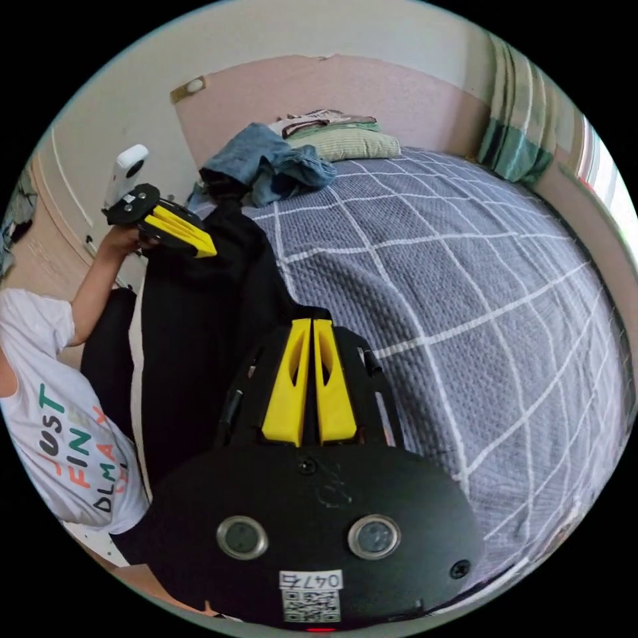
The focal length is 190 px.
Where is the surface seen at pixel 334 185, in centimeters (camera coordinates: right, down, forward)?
(4.1, -42.2, 47.4)

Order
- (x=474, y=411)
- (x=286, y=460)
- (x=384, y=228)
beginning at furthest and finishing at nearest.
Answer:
(x=384, y=228)
(x=474, y=411)
(x=286, y=460)

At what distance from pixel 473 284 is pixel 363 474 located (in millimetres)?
388

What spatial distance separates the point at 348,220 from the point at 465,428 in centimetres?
44.8

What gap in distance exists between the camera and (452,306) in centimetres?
26.9

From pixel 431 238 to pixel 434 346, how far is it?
0.248 m

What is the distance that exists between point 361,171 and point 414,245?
43.5 cm

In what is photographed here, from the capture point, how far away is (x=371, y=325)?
0.869 ft

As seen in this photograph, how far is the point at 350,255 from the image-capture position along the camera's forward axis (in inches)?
12.74

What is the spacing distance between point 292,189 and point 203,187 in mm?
456

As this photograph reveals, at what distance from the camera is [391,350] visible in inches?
9.68

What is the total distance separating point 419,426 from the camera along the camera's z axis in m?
0.198

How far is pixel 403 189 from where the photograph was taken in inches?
17.72

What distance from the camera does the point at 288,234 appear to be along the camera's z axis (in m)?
0.368

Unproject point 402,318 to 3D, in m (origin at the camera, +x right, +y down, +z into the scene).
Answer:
(0.117, -0.009, 0.253)

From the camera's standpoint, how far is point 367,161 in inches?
23.11

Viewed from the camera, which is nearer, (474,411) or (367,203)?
(474,411)

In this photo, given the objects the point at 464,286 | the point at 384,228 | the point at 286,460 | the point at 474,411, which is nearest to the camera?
the point at 286,460

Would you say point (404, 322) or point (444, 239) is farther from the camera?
point (444, 239)

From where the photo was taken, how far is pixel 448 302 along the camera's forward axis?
27.2cm

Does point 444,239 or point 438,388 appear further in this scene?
point 444,239

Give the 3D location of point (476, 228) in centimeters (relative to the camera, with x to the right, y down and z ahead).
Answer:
(42.3, -26.2, 35.8)

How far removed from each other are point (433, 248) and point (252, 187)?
49.7cm
